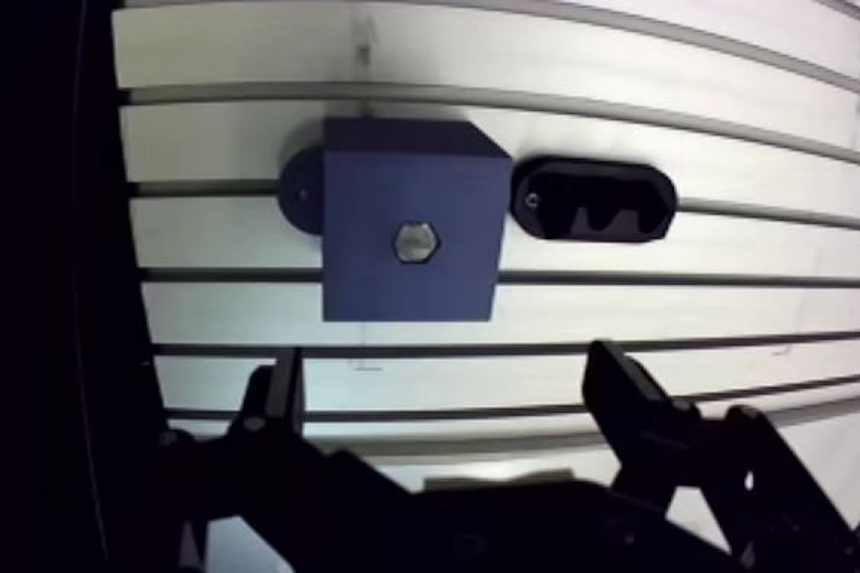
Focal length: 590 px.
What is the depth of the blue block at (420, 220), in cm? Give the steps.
Real size ≈ 7.3 cm
Endpoints: (325, 219), (504, 222)
Size in pixels = sqrt((504 - 325)^2 + (222 - 219)^2) = 179 px
Depth = focal length * real size / size in pixels = 590 * 7.3 / 179 = 24.1 cm
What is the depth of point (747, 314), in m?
0.346
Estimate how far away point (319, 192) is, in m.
0.288
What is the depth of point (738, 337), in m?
0.356
